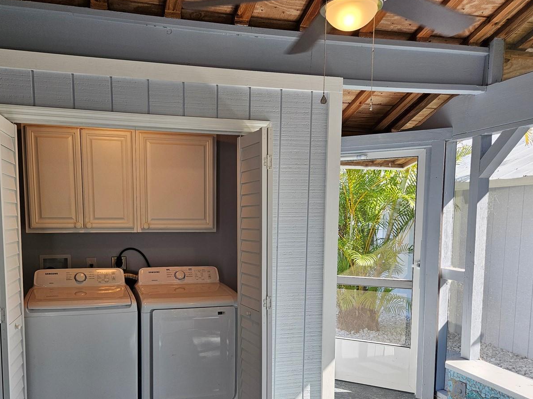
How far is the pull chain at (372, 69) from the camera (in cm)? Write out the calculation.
Endpoints: (374, 17), (370, 110)
Actual size ≈ 37.5 cm
Apparent size = sqrt((374 - 370)^2 + (110 - 17)^2) = 93 px
Focal length ≈ 470 px
Distance = focal length * actual size / apparent size = 470 * 37.5 / 93 = 189.5 cm
